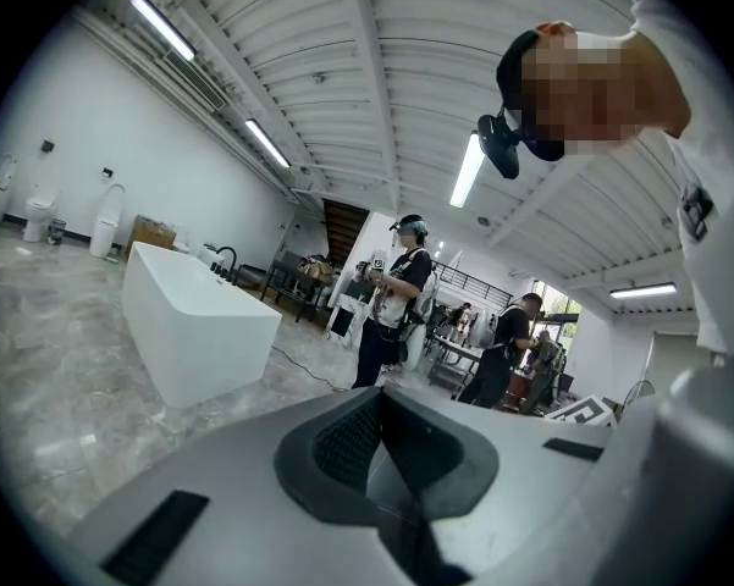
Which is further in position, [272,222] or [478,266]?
[478,266]

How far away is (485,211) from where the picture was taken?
2387mm

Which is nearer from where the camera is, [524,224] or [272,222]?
[524,224]

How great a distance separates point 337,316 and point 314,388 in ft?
4.918

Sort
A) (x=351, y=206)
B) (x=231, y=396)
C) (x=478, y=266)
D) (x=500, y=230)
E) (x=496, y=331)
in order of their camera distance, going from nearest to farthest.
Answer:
1. (x=231, y=396)
2. (x=496, y=331)
3. (x=500, y=230)
4. (x=351, y=206)
5. (x=478, y=266)

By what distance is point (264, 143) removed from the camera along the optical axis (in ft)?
7.349

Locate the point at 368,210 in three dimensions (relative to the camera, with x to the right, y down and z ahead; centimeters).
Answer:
(1.7, -182.1, 387.5)

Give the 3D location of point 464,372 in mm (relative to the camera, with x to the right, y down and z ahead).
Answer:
(1673, 1380, 2777)

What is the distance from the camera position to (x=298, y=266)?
12.124 ft

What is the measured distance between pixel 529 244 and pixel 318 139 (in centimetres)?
385.8

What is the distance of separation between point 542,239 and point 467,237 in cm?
132.0

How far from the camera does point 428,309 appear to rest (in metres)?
1.413

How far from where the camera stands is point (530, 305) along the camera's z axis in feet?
4.530

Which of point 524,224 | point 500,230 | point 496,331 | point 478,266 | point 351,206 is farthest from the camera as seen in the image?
point 478,266

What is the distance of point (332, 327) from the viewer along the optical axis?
9.570ft

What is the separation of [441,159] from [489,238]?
5.743 ft

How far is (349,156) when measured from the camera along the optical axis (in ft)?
8.392

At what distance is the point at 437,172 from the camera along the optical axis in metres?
2.155

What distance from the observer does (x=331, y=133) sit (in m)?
2.158

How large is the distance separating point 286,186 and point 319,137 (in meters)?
2.019

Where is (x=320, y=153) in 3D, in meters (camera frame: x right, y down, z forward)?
(-0.811, -2.390, 2.690)

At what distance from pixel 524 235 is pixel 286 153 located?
4449mm

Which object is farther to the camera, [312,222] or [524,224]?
[312,222]
